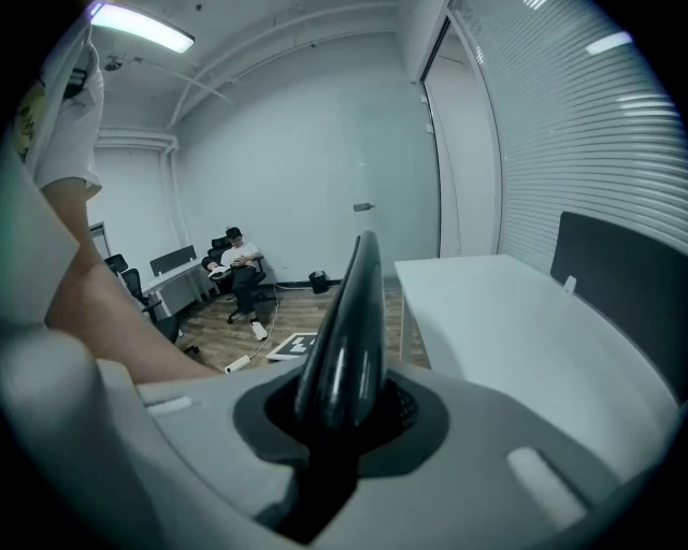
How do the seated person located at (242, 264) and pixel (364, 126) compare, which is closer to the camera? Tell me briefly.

That would be pixel (364, 126).

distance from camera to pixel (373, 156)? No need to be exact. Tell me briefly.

The depth is 1.4m.

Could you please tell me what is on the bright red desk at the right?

The desk at the right is actually white rather than red, and its top looks bare apart from the dark divider panel along its edge.

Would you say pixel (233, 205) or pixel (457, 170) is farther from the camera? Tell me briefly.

I think pixel (233, 205).

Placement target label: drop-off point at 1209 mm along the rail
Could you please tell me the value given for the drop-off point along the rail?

The drop-off point is given as 1209 mm along the rail.

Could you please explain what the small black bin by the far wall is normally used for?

It is normally used for collecting rubbish.

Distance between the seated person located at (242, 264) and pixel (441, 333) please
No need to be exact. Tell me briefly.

They're about 2.0m apart.

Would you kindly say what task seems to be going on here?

No clear manipulation task is visible; the device seems to be simply held or positioned in an office while someone sits in the background.

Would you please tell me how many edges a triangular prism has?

Nine edges

